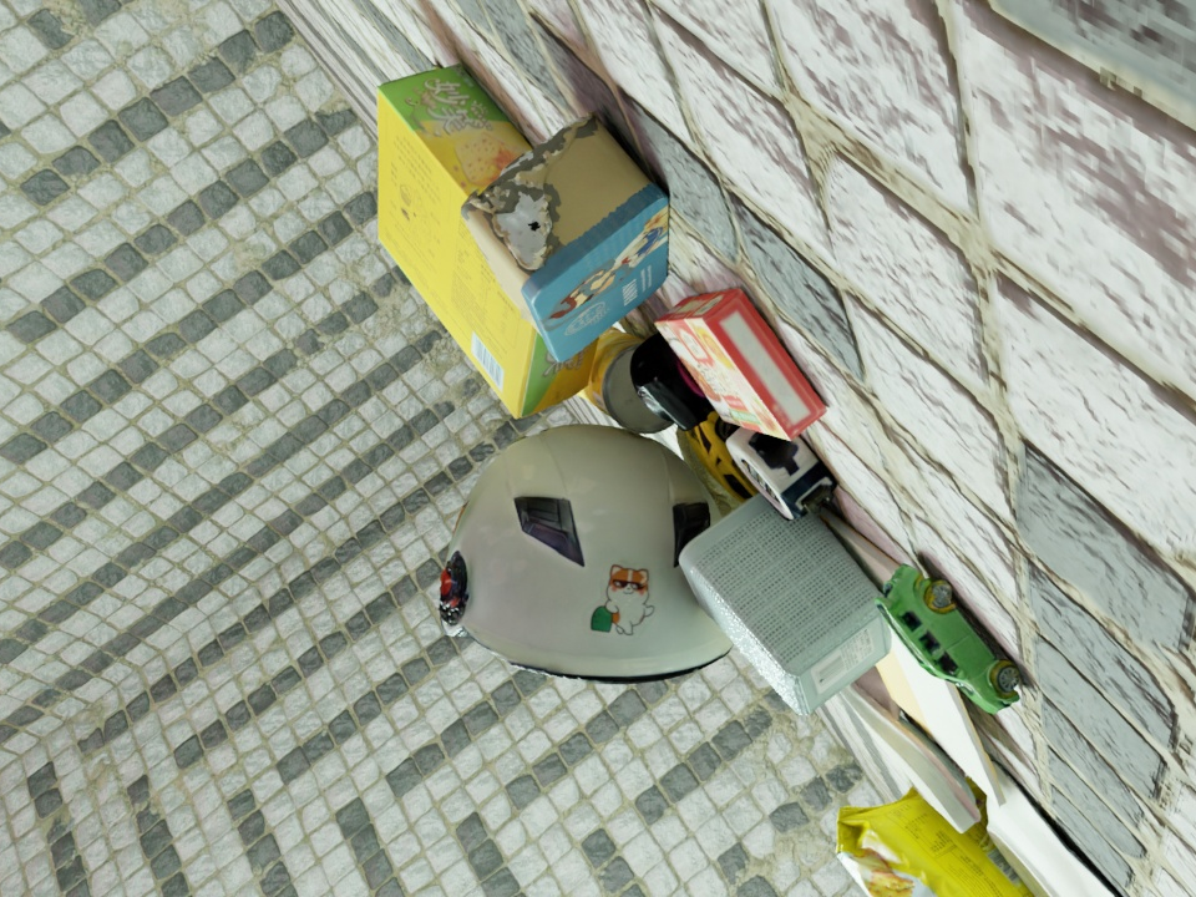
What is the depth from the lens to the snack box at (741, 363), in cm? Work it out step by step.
Edge pixels: (691, 297), (794, 440)
Physical size across the line of sight ~ 9.4 cm
Size in pixels = sqrt((794 - 691)**2 + (440 - 297)**2) = 176 px
Focal length ~ 1140 px
Distance = focal length * physical size / size in pixels = 1140 * 9.4 / 176 = 60.9 cm
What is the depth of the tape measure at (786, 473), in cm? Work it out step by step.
Edge pixels: (735, 430), (807, 513)
Physical size across the line of sight ~ 6.6 cm
Size in pixels = sqrt((807 - 735)**2 + (513 - 430)**2) = 110 px
Distance = focal length * physical size / size in pixels = 1140 * 6.6 / 110 = 68.4 cm
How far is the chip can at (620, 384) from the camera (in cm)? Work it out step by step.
Edge pixels: (612, 328), (648, 434)
Physical size across the line of sight ~ 9.3 cm
Size in pixels = sqrt((648 - 612)**2 + (434 - 328)**2) = 112 px
Distance = focal length * physical size / size in pixels = 1140 * 9.3 / 112 = 94.7 cm
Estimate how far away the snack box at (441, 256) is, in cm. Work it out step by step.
Edge pixels: (418, 73), (519, 418)
Physical size across the line of sight ~ 26.3 cm
Size in pixels = sqrt((519 - 418)**2 + (418 - 73)**2) = 359 px
Distance = focal length * physical size / size in pixels = 1140 * 26.3 / 359 = 83.5 cm
